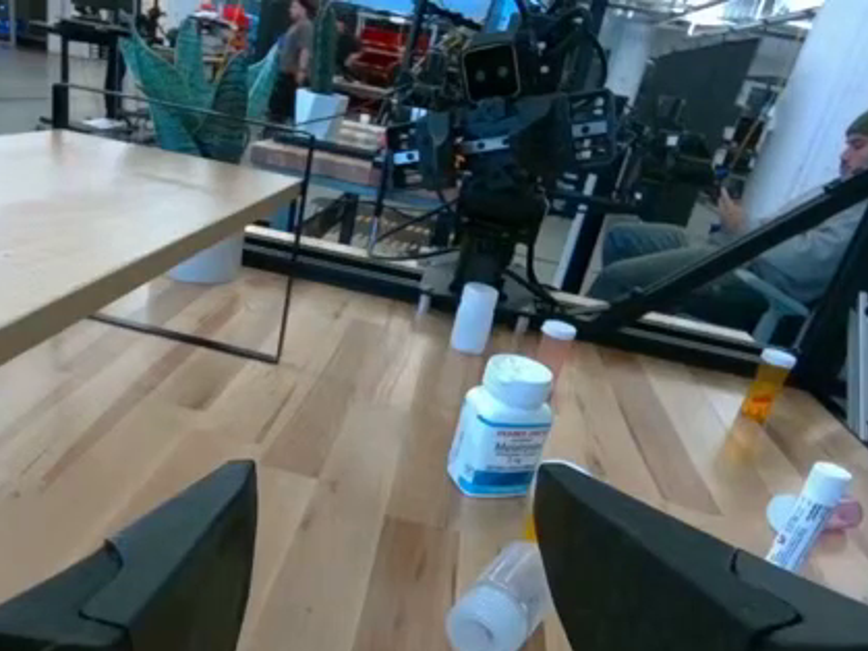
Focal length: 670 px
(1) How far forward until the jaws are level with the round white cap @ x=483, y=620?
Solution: Around 0.140 m
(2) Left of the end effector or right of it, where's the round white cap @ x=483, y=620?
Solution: Right
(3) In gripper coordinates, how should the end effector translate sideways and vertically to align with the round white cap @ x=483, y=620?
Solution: 0.048 m right, then 0.142 m down
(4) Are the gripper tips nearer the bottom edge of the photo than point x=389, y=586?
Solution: No
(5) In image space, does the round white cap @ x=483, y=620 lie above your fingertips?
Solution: No
